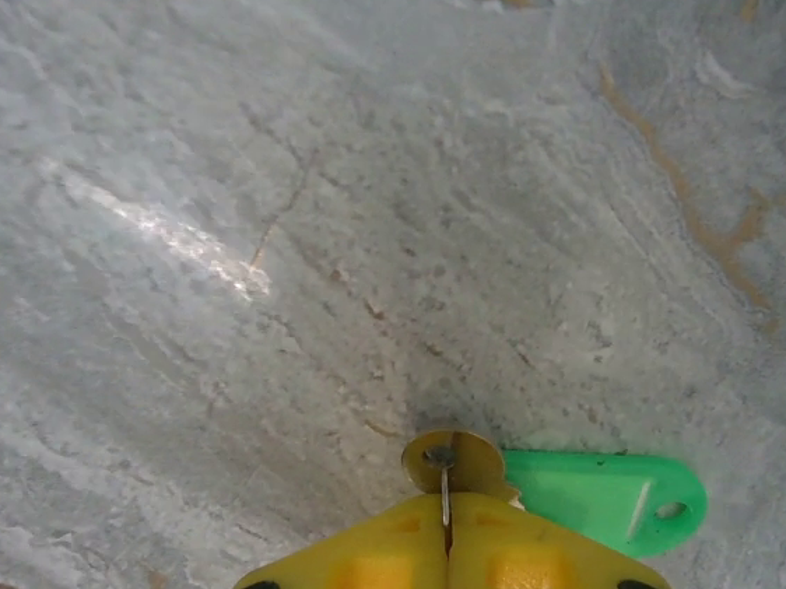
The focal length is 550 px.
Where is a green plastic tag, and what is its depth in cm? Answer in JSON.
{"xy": [638, 504], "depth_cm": 9.4}
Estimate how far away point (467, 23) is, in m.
0.066
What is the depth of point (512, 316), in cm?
8.2
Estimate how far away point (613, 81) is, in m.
0.069
